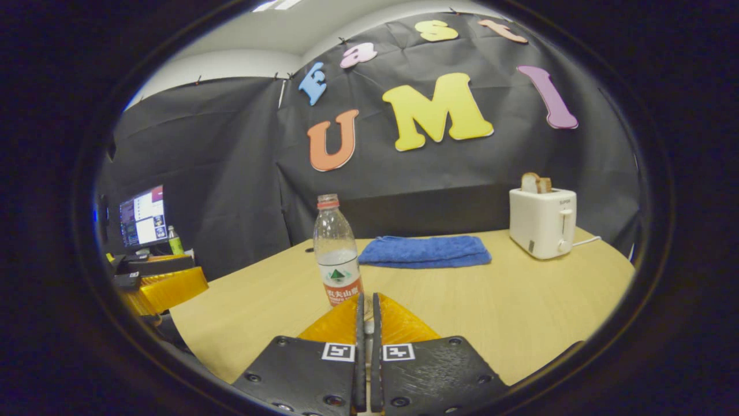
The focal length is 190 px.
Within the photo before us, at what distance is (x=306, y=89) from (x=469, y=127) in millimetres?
999

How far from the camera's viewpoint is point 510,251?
14.80 inches

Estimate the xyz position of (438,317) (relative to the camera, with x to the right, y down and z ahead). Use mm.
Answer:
(103, 184, 232)

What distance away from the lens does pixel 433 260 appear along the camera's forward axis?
424 millimetres

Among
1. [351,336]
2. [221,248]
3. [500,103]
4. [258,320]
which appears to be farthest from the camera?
[221,248]

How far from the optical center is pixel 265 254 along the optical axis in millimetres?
869

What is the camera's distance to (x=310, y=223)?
0.908 meters

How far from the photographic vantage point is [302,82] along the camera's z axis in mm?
891

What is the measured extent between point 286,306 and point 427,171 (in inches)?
23.00

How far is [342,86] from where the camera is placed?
732mm

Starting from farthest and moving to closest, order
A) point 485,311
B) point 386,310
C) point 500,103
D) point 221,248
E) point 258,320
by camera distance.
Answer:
point 221,248 → point 500,103 → point 258,320 → point 485,311 → point 386,310

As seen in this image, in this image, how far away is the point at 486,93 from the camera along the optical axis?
400 millimetres

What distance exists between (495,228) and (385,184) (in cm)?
42.5

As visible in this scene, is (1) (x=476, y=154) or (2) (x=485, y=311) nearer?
(2) (x=485, y=311)

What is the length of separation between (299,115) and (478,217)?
1077 mm

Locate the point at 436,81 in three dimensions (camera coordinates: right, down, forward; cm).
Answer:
(23.6, -54.1, 49.0)

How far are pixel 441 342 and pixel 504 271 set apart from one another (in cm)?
35.1

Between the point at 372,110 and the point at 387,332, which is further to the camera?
the point at 372,110

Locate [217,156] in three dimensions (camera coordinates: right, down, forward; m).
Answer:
(-0.876, -0.360, 0.738)

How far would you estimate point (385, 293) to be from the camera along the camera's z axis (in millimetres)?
337

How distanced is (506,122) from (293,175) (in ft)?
3.173

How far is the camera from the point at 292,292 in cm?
37.1

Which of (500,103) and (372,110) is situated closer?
(500,103)
